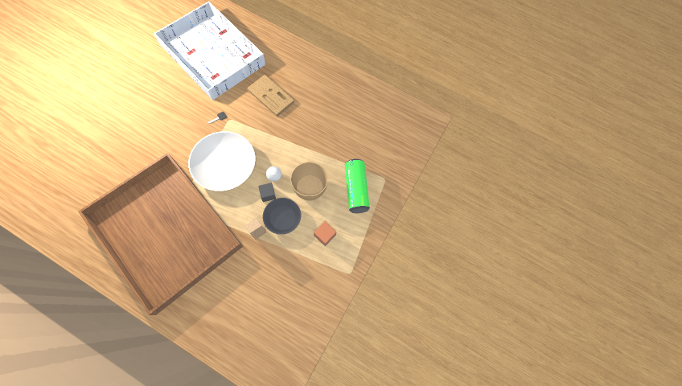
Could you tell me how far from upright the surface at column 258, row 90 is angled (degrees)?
89
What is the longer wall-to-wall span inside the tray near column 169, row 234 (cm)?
29.7
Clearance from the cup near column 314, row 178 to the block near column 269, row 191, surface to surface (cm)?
4.8
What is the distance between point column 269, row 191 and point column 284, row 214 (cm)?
6.9
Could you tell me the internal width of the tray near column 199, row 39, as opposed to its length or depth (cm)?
18.6
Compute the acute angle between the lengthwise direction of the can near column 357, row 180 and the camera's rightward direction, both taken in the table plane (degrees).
85
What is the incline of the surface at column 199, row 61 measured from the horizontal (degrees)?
0
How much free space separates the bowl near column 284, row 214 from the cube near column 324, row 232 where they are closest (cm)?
4.4
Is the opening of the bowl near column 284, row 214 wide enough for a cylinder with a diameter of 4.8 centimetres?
yep
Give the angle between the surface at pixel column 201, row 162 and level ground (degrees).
32
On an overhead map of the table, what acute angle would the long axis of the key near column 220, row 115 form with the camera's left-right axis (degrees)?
35
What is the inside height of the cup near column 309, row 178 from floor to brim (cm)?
6.1
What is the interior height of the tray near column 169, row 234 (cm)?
3.2
